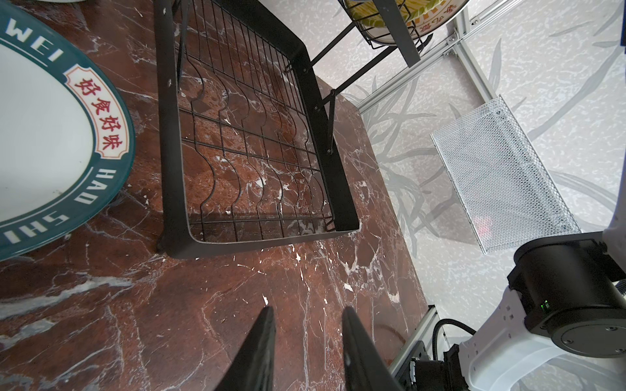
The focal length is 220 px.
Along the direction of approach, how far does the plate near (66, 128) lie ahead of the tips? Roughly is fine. 5 in
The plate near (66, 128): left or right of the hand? left
